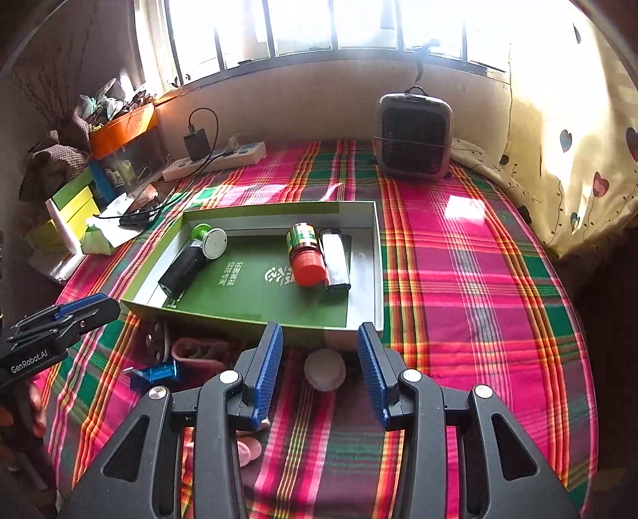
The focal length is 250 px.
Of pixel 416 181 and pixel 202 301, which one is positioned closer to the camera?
pixel 202 301

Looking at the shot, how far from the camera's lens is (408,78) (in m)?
0.37

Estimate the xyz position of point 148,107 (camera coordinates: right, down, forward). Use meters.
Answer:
(-0.472, -0.449, 0.453)

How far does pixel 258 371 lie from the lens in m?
0.08

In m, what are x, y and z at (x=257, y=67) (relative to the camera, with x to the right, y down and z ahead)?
(-0.137, -0.461, 0.413)

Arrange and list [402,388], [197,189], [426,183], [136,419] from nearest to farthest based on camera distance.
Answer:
[136,419], [402,388], [426,183], [197,189]

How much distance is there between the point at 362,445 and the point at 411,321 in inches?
4.16

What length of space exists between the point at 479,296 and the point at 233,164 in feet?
1.59

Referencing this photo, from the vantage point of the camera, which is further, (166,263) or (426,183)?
(426,183)

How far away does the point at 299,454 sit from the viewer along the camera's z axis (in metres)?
0.13

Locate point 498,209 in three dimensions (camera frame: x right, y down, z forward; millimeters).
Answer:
(270, -87, 287)

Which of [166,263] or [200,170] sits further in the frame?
[200,170]

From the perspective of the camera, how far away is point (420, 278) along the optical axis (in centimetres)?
21.8

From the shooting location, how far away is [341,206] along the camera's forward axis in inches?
9.99

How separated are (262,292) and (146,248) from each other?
22.8 cm

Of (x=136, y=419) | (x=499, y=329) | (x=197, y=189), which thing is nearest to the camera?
(x=136, y=419)

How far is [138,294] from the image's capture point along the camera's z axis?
0.21m

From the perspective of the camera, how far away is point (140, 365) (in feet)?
0.58

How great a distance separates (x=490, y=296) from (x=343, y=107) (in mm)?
474

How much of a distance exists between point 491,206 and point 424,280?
0.20m

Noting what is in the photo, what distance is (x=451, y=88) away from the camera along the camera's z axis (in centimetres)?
35.7

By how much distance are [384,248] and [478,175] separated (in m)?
0.30

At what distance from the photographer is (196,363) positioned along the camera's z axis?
0.536 feet
